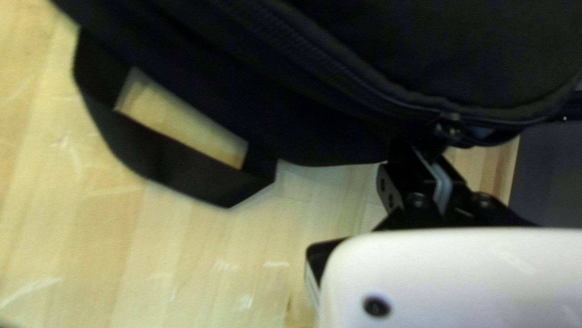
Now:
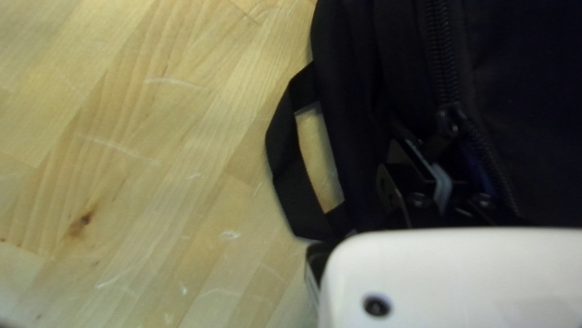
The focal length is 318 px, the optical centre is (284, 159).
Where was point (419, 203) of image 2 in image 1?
on the gripper
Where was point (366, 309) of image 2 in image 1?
on the gripper
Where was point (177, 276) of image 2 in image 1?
out of view
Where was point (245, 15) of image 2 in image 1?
out of view
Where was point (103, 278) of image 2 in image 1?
out of view
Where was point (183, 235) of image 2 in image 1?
out of view
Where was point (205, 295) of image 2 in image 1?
out of view
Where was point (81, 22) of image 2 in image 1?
out of view
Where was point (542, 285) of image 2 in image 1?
on the gripper
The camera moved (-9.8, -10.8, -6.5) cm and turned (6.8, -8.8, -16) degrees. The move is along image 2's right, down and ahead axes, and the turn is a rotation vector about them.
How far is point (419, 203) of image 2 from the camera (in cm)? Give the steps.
In image 1: it moves with the camera, so can't triangulate
Estimated depth: about 12.1 cm
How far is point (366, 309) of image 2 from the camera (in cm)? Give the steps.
In image 1: it moves with the camera, so can't triangulate
Estimated depth: about 6.8 cm
